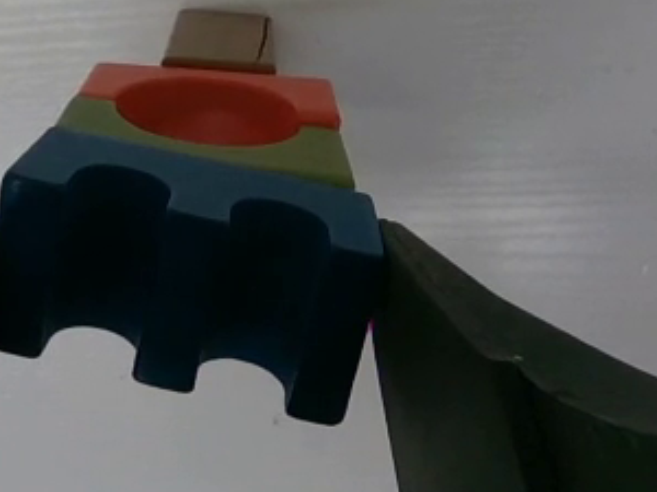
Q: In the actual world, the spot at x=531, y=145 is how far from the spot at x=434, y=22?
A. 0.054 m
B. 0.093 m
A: A.
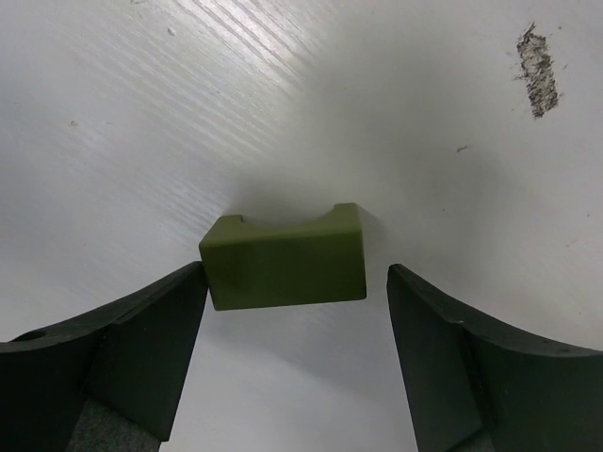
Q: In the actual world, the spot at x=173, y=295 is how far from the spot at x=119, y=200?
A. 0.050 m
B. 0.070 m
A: B.
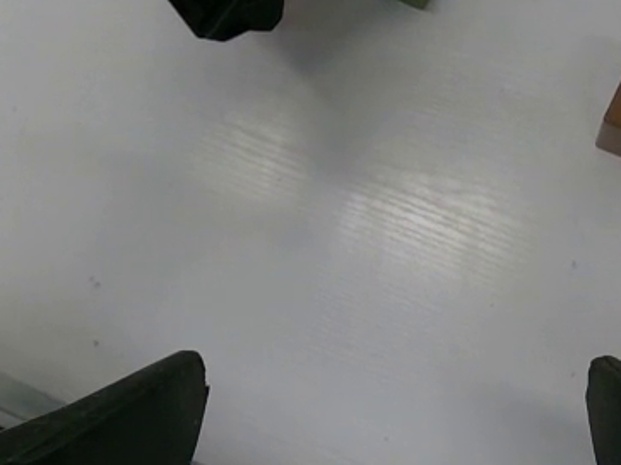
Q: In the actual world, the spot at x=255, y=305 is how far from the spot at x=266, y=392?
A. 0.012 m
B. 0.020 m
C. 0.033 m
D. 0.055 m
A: D.
